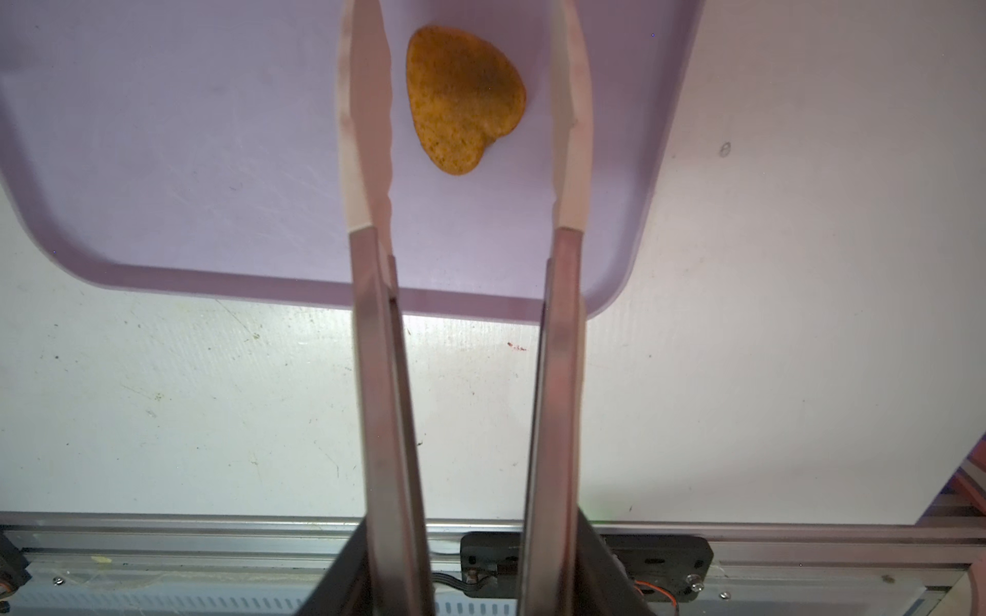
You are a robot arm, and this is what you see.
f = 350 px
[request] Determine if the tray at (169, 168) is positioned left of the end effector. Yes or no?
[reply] Yes.
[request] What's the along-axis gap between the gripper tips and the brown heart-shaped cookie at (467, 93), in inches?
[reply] 4.1 inches.
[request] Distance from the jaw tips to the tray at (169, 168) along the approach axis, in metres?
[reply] 0.122 metres.
